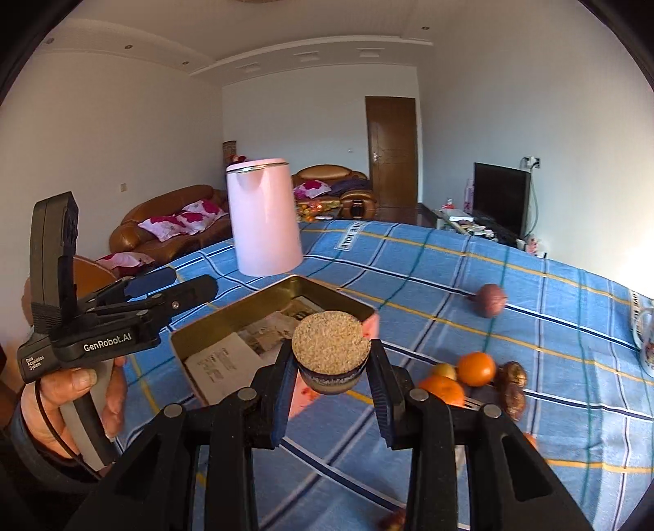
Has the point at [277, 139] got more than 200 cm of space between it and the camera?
Yes

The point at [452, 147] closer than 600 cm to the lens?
Yes

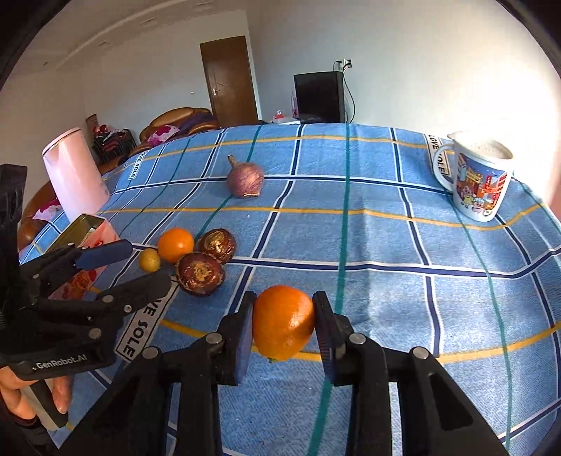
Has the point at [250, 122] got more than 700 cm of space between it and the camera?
No

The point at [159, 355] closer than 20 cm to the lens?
Yes

